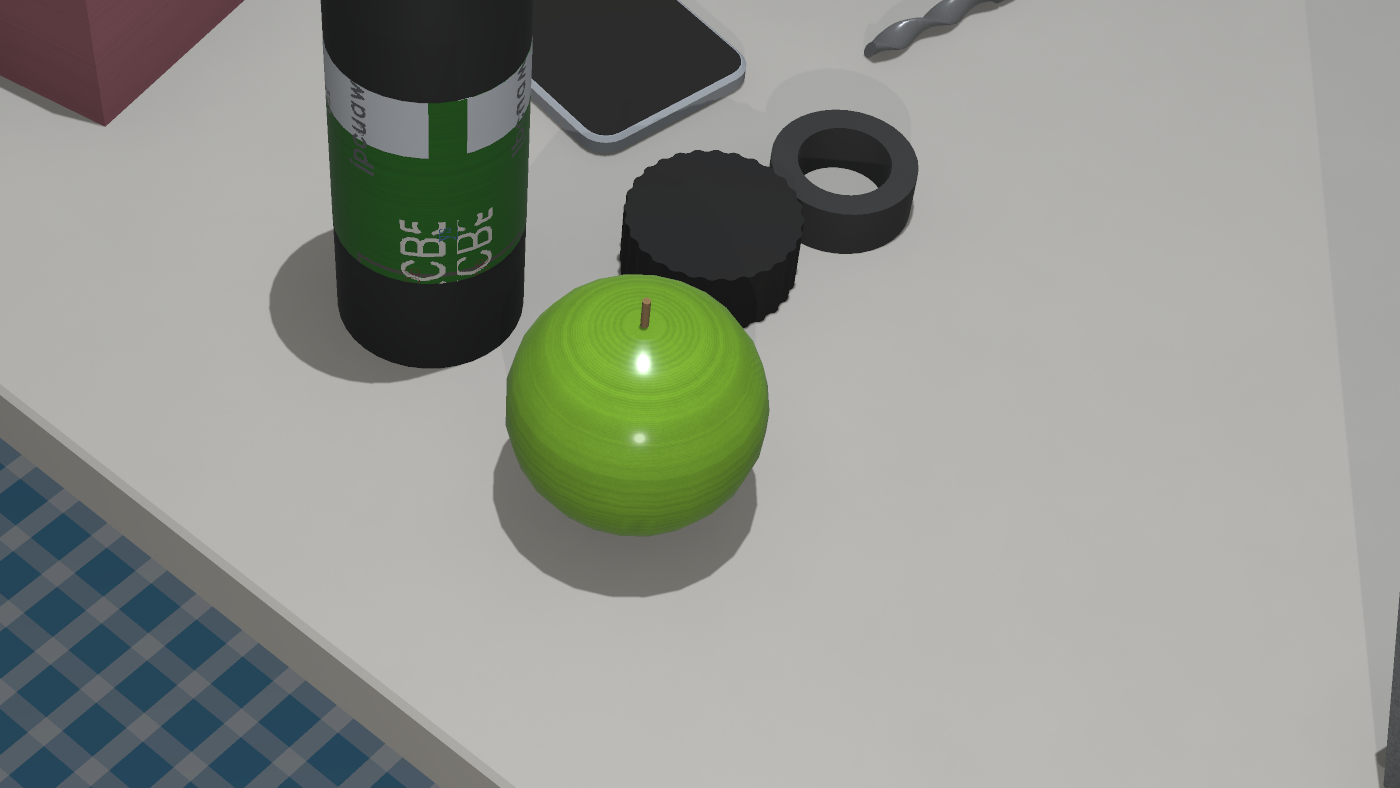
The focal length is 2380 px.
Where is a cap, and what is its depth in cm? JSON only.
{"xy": [715, 230], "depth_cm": 76.8}
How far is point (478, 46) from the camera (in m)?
0.655
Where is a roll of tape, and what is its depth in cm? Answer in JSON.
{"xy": [856, 153], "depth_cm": 81.9}
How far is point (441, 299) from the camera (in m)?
0.729
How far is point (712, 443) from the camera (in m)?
0.674
